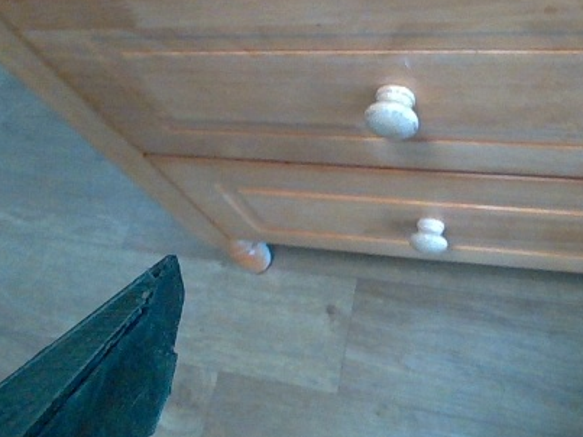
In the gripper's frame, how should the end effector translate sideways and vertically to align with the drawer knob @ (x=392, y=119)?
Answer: Right 0.3 in, down 2.1 in
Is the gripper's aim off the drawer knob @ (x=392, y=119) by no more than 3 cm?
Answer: No
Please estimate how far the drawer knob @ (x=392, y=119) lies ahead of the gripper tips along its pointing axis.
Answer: 6.3 in
